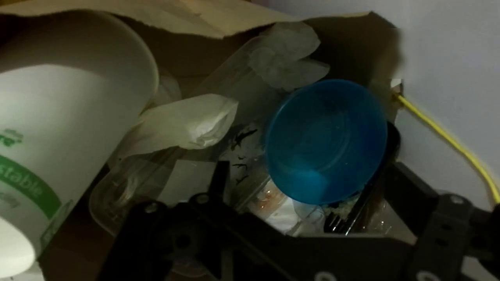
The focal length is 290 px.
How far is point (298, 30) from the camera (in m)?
0.26
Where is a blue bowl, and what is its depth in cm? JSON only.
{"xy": [326, 142], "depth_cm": 31.3}
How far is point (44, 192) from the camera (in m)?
0.11
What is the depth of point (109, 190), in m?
0.23
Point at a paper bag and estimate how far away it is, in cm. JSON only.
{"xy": [226, 21], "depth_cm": 17.6}
